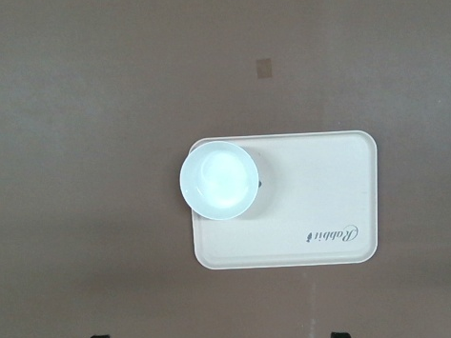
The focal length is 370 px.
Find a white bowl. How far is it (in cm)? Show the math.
Pixel: (218, 175)
Opposite edges: (219, 141), (219, 219)
Size in the image = 219 - 141 = 78 px
Physical size ≈ 12.2 cm
Distance from the camera = focal length · physical size / size in the image = 370 · 12.2 / 78 = 57.9 cm
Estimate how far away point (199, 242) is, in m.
0.63
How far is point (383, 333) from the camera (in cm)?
64.4
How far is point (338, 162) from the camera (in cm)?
60.5
